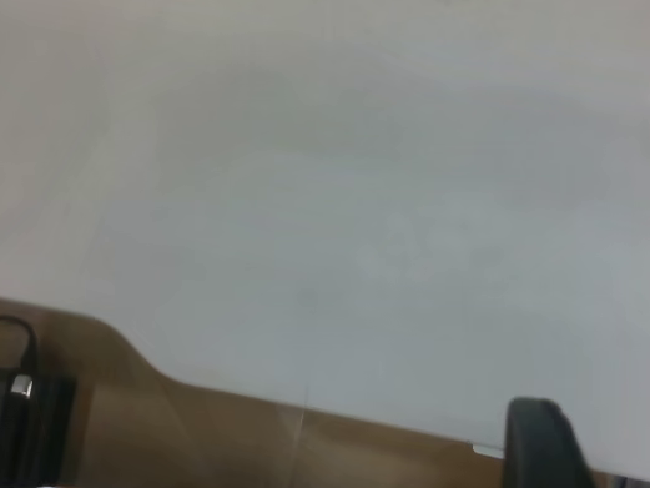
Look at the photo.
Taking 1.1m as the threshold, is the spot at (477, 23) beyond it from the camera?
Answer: No
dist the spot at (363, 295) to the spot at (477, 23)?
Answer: Approximately 0.172m
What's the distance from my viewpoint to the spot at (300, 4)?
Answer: Approximately 0.452m
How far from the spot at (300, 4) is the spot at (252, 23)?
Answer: Approximately 0.030m
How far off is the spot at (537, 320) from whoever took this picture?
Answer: Approximately 0.395m
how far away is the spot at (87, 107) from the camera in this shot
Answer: Approximately 0.445m
